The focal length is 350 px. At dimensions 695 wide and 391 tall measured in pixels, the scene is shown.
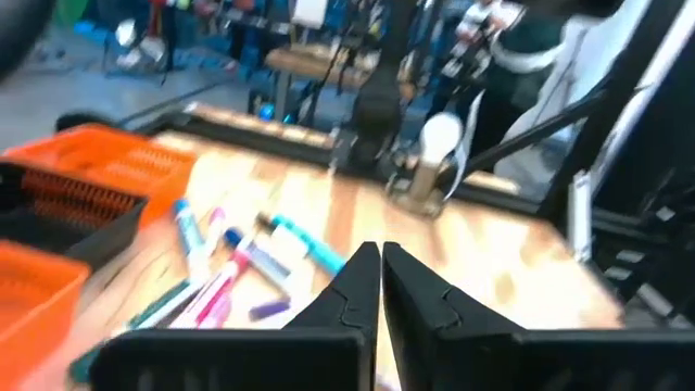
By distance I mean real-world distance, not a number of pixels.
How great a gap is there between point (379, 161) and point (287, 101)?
1417mm

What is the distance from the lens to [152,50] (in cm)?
361.0

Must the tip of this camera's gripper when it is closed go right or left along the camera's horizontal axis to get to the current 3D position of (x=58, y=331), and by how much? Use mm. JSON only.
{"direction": "left", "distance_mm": 210}

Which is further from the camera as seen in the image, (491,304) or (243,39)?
(243,39)

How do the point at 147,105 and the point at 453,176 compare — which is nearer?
the point at 453,176

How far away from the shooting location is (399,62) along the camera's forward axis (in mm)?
554

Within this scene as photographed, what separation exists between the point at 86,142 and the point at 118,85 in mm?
3589

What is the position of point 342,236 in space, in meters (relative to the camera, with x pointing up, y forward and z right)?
(-0.049, 0.459, -0.009)

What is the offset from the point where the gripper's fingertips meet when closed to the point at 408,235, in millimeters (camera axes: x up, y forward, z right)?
(-33, 390, 74)

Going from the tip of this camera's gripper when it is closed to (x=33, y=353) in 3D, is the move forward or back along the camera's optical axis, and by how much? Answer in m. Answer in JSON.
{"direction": "forward", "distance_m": 0.112}

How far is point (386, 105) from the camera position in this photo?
1.879 feet

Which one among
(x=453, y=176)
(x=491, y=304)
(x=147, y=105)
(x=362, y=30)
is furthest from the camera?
(x=147, y=105)

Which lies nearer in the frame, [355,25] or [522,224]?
[522,224]

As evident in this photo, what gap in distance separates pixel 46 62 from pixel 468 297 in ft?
15.313

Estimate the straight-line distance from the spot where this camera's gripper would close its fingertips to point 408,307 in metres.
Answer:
0.034

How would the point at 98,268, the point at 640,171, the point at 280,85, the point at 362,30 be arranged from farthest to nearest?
the point at 640,171
the point at 280,85
the point at 362,30
the point at 98,268

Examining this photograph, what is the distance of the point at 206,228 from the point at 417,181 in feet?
1.055

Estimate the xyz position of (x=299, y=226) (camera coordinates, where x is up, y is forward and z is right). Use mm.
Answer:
(-34, 430, -62)

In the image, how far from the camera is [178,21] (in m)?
3.833

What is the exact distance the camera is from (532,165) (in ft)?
11.094

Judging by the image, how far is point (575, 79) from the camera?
3.671m

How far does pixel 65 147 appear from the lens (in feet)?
1.352

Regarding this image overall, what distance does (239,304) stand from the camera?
0.320m

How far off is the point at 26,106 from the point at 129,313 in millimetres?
3167

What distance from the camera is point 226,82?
4.123 meters

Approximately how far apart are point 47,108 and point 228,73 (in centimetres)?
202.9

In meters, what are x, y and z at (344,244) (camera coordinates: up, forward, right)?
(-0.058, 0.443, -0.006)
